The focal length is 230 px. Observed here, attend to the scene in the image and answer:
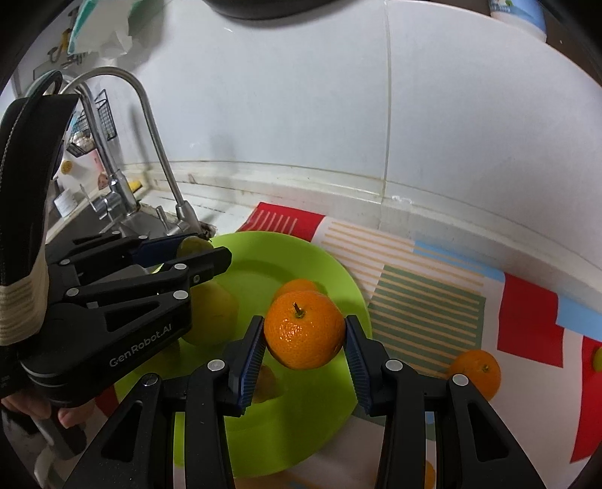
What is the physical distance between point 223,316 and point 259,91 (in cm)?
22.8

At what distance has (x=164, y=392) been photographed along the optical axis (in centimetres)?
6.0

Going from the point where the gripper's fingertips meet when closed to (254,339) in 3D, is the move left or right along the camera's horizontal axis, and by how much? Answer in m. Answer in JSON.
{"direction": "left", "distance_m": 0.022}

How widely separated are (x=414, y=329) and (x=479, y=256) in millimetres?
108

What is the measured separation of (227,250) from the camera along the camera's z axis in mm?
152

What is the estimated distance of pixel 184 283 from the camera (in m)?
0.104

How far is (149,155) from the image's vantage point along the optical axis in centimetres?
39.1

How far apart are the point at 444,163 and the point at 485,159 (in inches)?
1.62

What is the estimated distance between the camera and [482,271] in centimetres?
17.7

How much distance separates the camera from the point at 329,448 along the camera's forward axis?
10.8 centimetres

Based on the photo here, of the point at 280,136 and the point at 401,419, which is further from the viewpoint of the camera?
the point at 280,136

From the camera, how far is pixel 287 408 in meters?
0.123

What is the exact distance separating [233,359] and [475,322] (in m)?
0.190

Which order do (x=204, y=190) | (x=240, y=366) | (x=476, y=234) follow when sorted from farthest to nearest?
1. (x=204, y=190)
2. (x=476, y=234)
3. (x=240, y=366)

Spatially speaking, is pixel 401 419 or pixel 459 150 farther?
pixel 459 150

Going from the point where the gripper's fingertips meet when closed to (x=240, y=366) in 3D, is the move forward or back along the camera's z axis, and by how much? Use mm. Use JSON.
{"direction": "back", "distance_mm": 56}

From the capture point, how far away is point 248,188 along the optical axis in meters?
0.295

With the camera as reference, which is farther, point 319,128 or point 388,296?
point 319,128

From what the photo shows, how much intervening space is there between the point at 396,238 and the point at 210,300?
17.9cm

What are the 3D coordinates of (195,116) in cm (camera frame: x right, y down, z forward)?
(-15.9, -20.8, 26.5)

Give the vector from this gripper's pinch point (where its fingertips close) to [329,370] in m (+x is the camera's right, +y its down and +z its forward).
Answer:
(0.015, 0.035, 0.007)

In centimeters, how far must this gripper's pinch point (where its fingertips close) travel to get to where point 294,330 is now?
3.5

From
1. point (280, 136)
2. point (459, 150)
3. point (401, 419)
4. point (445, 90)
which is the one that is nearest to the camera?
point (401, 419)

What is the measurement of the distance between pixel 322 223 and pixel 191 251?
142mm

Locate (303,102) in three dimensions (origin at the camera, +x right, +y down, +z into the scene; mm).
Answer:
(0, -155, 193)

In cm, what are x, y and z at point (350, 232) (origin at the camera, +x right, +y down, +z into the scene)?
(4.7, -2.7, 23.4)

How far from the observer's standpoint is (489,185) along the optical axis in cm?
15.2
